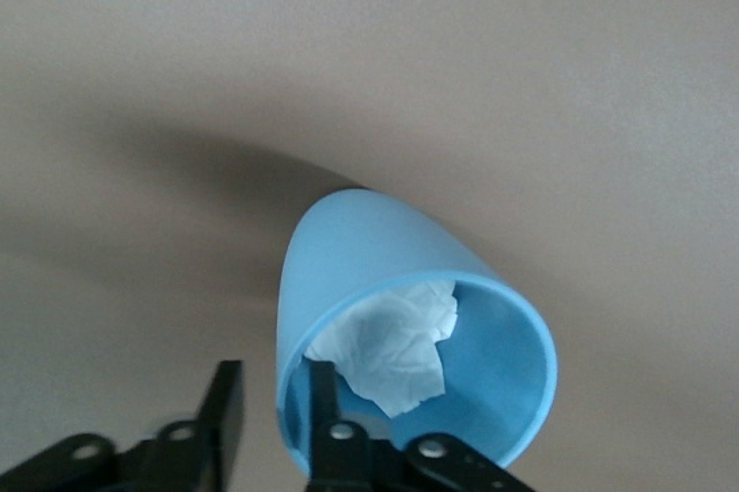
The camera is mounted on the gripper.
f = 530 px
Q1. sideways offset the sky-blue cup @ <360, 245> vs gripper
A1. Right 2.7cm.

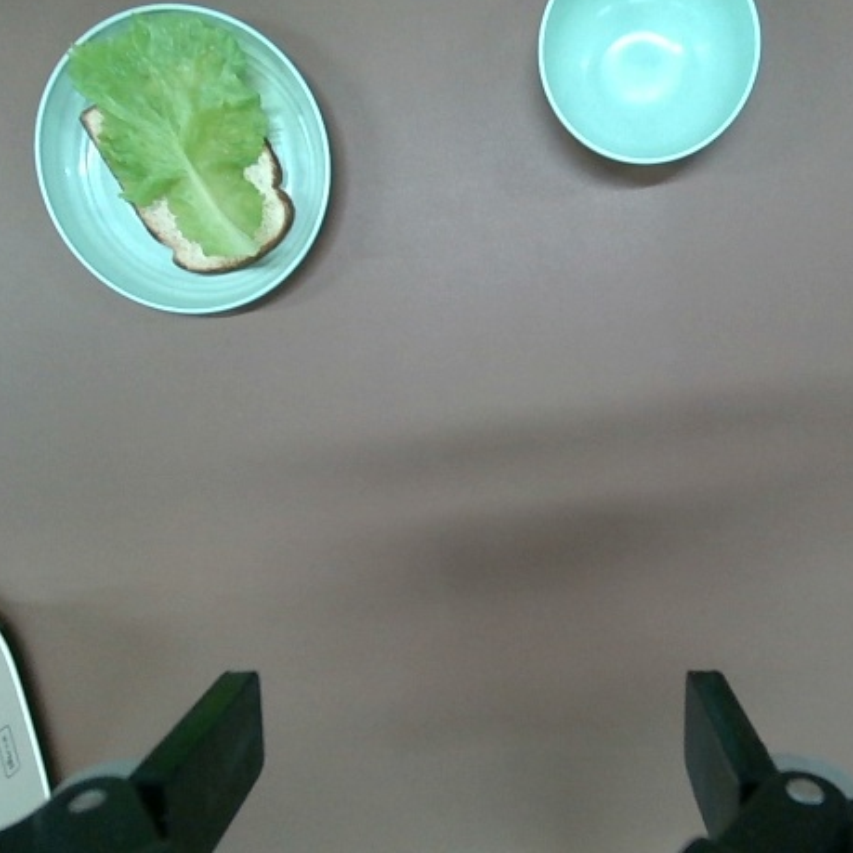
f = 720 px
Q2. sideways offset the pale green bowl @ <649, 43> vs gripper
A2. Right 9.5cm.

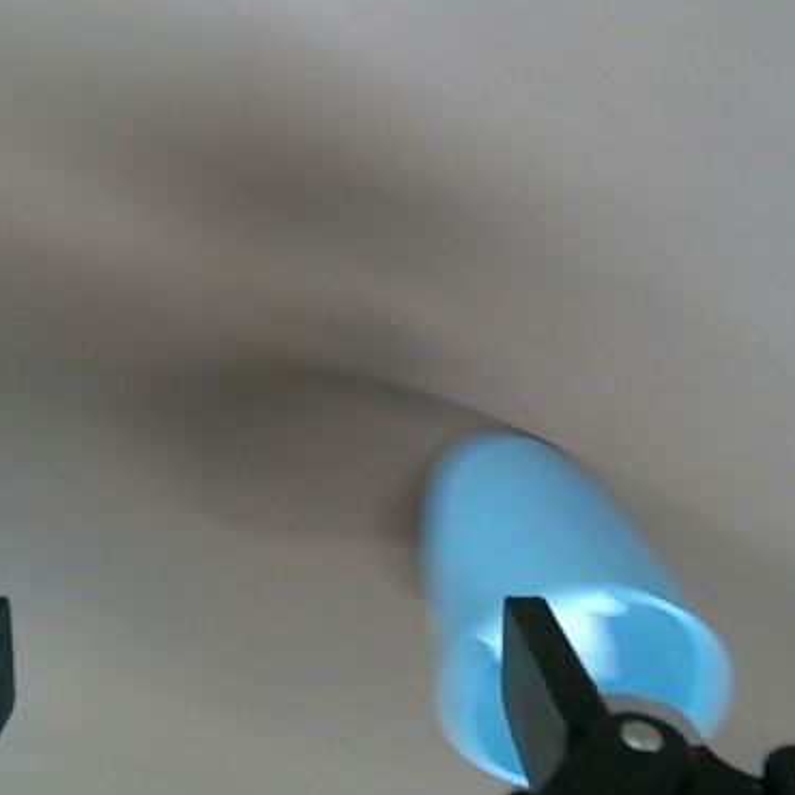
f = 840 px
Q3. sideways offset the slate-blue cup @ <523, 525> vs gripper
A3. Right 7.6cm.

